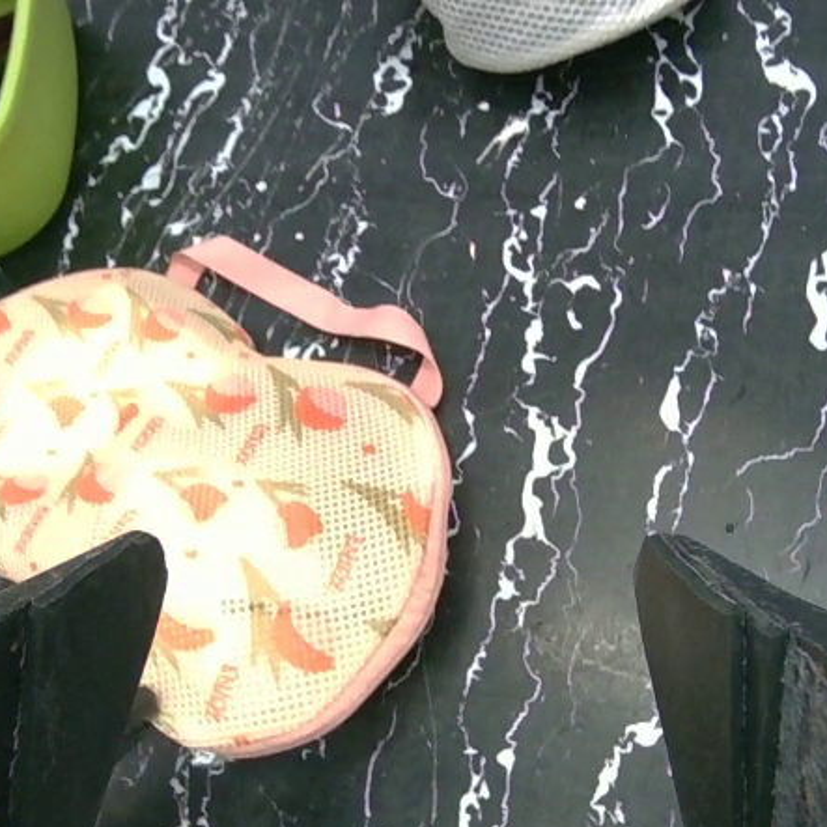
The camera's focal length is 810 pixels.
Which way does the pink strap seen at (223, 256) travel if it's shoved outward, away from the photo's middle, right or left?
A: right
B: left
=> B: left
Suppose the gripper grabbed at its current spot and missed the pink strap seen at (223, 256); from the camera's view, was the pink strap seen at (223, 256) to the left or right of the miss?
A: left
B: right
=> A: left
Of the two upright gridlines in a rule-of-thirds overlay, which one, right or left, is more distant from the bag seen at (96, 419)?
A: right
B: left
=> A: right
